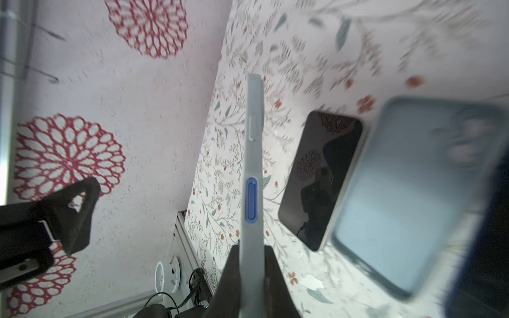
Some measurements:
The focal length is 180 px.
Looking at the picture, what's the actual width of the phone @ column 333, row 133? about 66 millimetres
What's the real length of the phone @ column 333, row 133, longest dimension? about 144 millimetres
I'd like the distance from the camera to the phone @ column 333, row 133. about 200 millimetres
